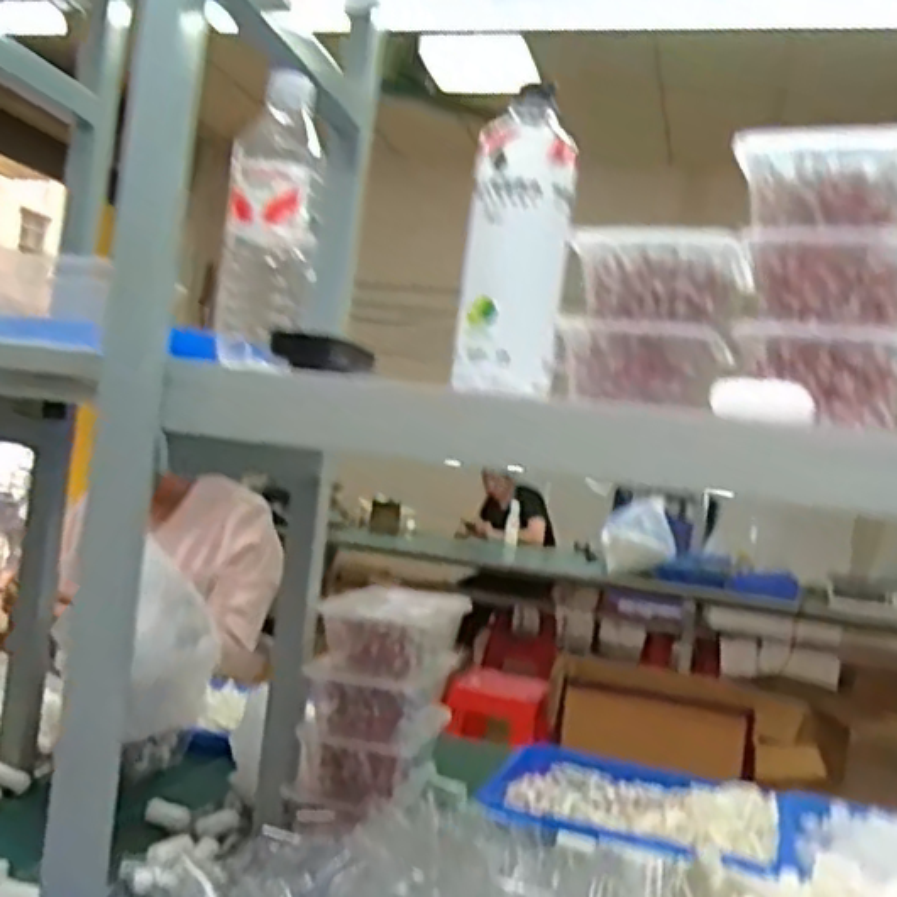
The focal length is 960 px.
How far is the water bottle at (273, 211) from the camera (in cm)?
72.8
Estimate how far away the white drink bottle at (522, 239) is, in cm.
64.3
